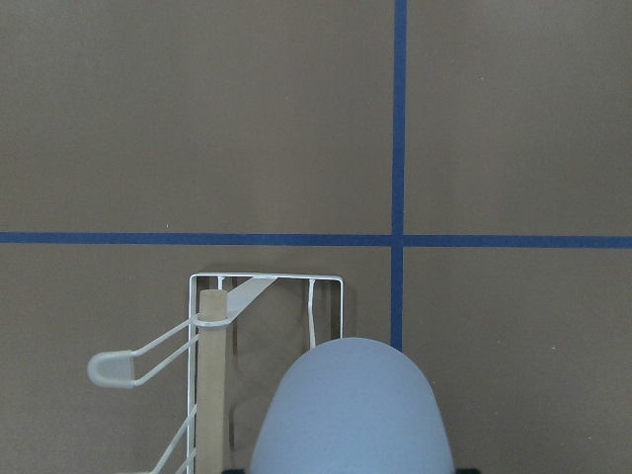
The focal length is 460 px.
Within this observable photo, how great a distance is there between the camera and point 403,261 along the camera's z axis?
1.281 ft

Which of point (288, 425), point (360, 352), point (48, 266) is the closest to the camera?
point (288, 425)

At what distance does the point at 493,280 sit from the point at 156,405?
0.317 metres

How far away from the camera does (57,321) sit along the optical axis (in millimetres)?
423

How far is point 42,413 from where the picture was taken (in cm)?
42.7

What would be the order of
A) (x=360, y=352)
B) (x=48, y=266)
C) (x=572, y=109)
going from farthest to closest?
(x=48, y=266)
(x=572, y=109)
(x=360, y=352)

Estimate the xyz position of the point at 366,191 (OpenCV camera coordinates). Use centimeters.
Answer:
(4.3, -4.1, 39.0)

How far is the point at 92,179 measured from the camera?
0.413 metres

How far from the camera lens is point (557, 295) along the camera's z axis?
37.9 centimetres

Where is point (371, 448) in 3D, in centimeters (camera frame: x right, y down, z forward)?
(1.6, 5.9, 12.8)

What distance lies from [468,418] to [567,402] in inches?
3.24

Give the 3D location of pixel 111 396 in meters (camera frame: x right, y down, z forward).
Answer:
(-0.188, 0.145, 0.420)

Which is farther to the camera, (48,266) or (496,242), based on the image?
(48,266)

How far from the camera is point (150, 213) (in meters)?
0.409

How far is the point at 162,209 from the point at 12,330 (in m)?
0.186

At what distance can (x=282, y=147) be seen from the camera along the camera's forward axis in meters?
0.395

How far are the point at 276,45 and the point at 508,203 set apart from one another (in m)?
0.237

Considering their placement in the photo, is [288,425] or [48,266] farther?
[48,266]

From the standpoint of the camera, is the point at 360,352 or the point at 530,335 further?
the point at 530,335

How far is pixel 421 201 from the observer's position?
15.20 inches

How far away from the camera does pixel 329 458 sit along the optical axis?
0.411 ft

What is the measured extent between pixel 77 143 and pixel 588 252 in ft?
1.478

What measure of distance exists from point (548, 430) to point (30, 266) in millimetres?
482
